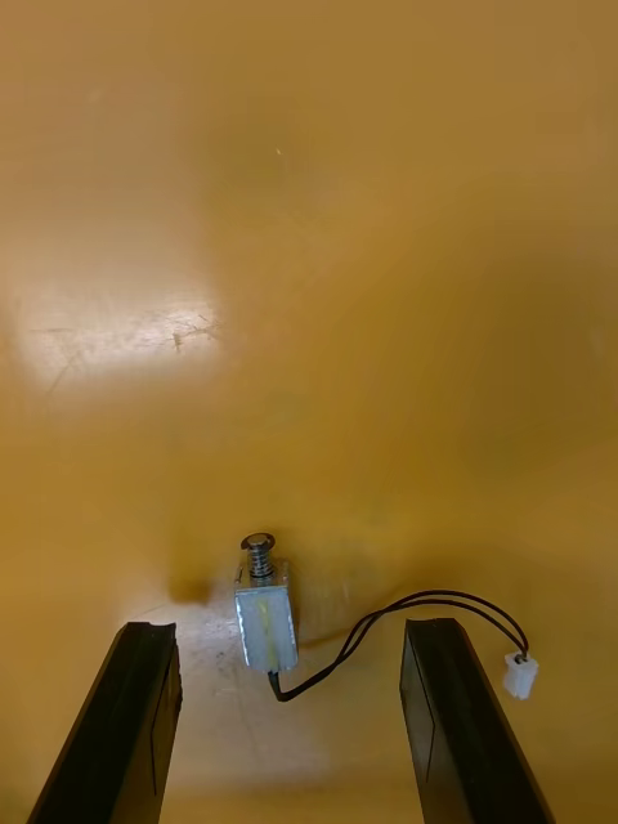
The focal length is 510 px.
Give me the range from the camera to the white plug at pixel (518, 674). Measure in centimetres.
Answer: 11.1 cm
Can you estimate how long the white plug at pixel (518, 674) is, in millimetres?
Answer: 10 mm
